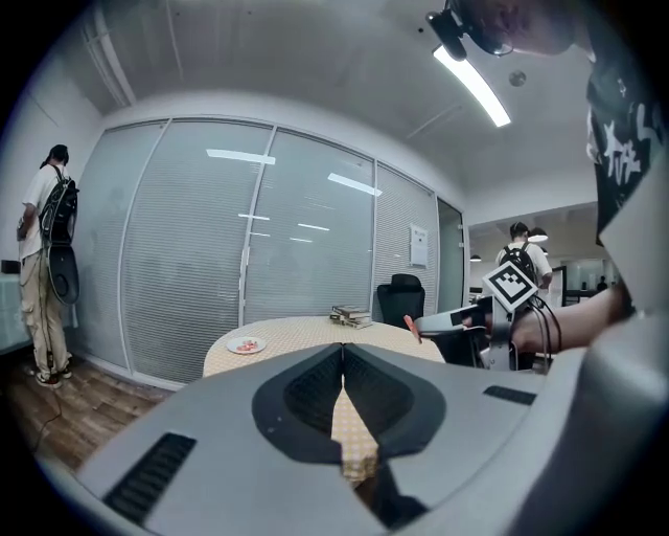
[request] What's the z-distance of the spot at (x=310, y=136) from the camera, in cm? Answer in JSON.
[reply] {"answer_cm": 127.0}
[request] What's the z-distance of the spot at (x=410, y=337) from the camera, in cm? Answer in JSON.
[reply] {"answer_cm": 76.8}
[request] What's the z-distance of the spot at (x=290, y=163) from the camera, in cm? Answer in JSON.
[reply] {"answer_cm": 120.4}
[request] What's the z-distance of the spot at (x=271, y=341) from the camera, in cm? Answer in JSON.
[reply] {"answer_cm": 61.8}
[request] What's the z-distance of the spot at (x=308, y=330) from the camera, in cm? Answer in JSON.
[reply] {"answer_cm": 83.0}
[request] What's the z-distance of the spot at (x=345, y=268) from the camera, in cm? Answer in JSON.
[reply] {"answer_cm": 137.9}
